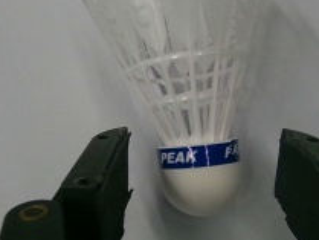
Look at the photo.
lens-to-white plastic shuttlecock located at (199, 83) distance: 85 millimeters
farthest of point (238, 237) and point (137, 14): point (238, 237)
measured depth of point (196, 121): 86 millimeters
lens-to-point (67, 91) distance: 139 millimeters
